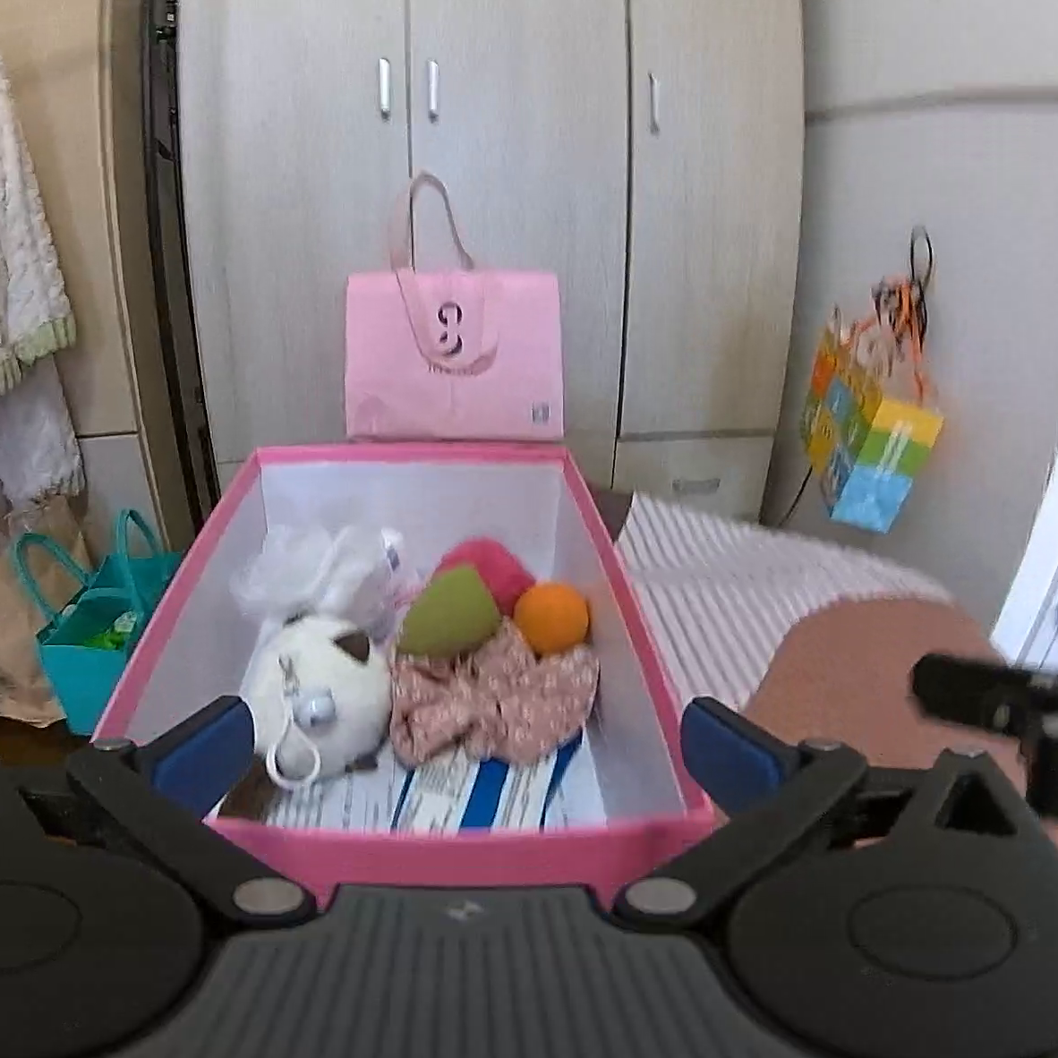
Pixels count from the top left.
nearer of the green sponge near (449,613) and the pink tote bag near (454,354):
green sponge
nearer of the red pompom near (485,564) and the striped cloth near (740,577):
red pompom
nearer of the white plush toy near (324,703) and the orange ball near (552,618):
white plush toy
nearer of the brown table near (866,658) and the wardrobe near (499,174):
brown table
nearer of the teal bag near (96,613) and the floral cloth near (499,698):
floral cloth
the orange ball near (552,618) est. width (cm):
4
